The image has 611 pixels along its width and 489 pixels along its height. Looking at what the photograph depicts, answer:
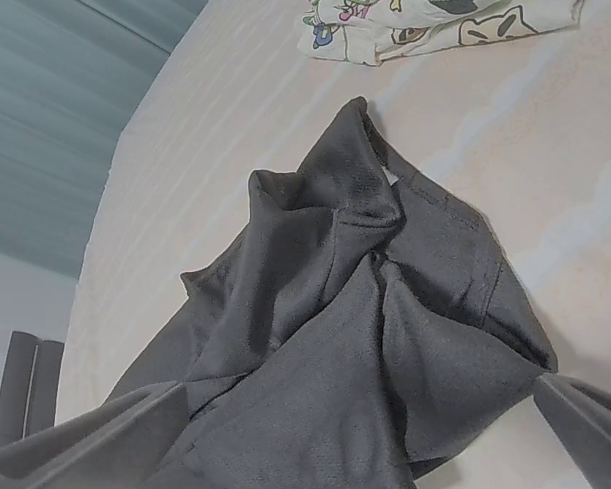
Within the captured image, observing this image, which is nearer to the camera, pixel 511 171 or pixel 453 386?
pixel 453 386

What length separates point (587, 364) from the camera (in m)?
0.105

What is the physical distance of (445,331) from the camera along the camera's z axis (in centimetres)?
11.6

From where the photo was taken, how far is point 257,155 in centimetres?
35.1

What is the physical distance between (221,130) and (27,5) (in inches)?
62.26

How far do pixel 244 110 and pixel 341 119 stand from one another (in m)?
0.228

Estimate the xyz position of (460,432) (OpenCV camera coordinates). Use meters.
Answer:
(0.049, 0.062, 0.112)

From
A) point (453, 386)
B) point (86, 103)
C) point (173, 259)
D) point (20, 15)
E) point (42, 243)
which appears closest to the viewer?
point (453, 386)

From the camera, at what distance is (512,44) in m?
0.165

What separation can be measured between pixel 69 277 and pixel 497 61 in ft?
9.407

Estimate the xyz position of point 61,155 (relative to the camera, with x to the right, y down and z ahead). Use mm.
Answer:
(-1301, -435, 1806)

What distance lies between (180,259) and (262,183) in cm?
23.2

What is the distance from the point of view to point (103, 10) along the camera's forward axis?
4.346ft

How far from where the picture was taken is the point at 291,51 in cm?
38.3

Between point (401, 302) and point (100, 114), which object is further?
point (100, 114)

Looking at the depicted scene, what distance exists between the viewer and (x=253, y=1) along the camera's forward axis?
60.8 cm

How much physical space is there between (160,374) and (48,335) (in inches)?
92.18

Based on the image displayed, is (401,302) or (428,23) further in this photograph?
(428,23)

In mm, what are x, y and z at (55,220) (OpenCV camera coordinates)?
(-1517, -111, 2102)

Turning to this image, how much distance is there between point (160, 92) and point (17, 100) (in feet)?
3.854

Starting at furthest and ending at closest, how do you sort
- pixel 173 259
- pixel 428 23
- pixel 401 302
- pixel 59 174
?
pixel 59 174 > pixel 173 259 > pixel 428 23 > pixel 401 302

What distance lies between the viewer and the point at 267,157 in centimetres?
33.5

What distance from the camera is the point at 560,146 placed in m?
0.133
